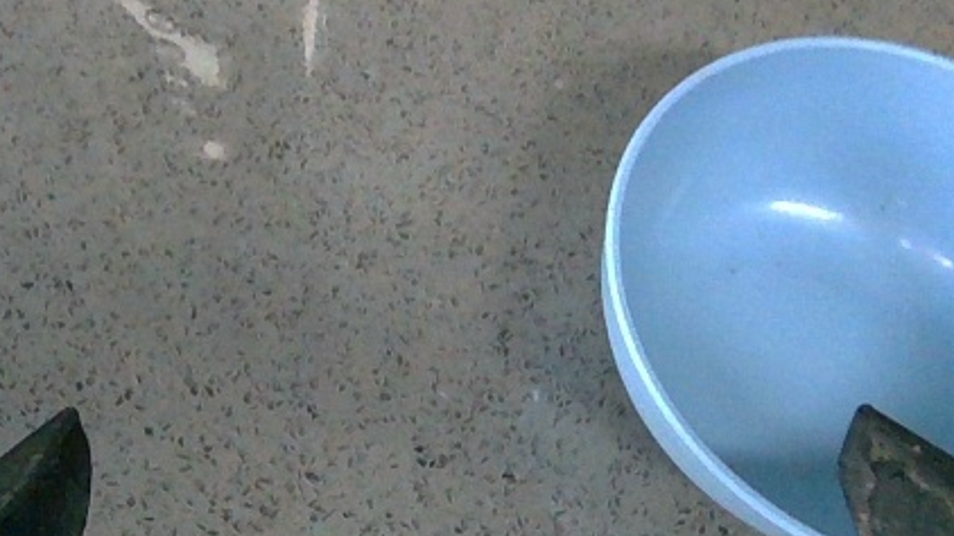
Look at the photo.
How much further along its pointing direction must the tool tip go to reach the level of the bowl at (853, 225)? Use a full sentence. Along the tool axis, the bowl sits beyond the tool tip by 14 cm.
Need the left-right offset of the bowl wrt the fingertips. Use a full sentence. The left-right offset of the bowl with respect to the end effector is 13 cm to the right.
